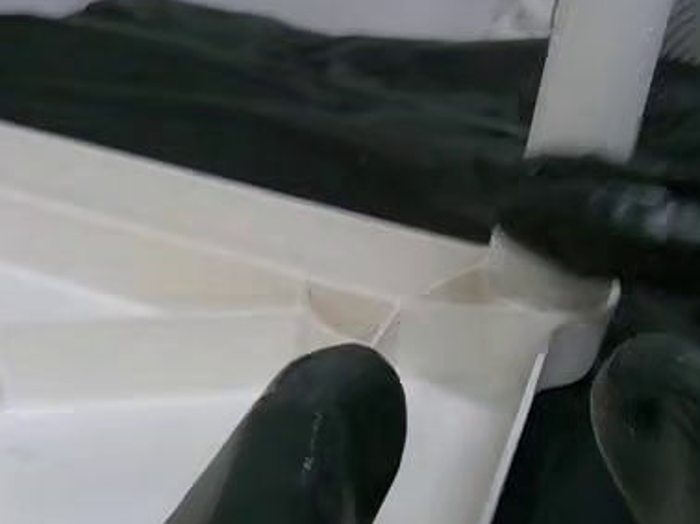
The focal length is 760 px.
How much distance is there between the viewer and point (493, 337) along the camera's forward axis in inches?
10.33

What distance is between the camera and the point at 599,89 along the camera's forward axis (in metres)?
0.245

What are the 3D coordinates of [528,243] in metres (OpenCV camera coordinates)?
(0.060, -0.006, 0.250)

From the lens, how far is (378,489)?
86 millimetres

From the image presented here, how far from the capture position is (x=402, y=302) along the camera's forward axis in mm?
273

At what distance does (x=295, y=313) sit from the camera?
259 mm

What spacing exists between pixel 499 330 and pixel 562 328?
0.072ft

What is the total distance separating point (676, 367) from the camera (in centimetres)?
7.9

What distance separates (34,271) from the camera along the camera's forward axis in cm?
30.7

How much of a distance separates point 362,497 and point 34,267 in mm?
261

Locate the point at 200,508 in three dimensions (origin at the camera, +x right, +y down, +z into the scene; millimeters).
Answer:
(-13, 21, 66)

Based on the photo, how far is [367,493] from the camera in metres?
0.080

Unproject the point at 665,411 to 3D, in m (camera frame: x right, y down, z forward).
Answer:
(0.032, 0.015, 0.074)

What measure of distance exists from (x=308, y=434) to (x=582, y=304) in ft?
0.665

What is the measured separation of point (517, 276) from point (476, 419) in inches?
2.05

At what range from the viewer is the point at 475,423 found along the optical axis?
25.8 centimetres

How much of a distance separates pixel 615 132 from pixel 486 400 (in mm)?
103
